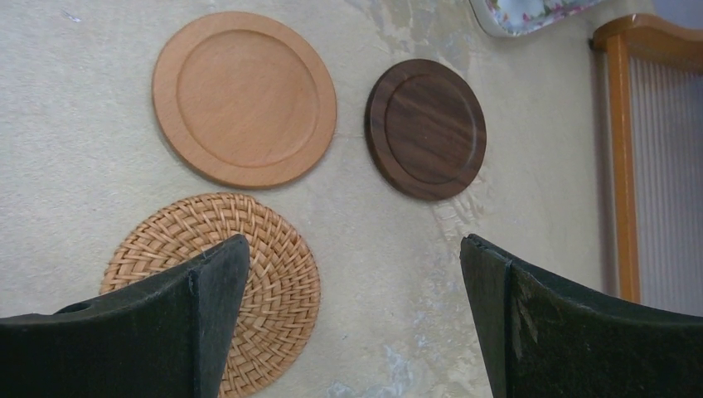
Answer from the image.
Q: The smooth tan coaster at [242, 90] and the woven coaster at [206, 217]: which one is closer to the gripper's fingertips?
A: woven coaster
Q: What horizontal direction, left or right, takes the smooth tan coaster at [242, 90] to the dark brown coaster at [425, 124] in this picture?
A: right
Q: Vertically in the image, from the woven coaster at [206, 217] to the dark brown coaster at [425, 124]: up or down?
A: up
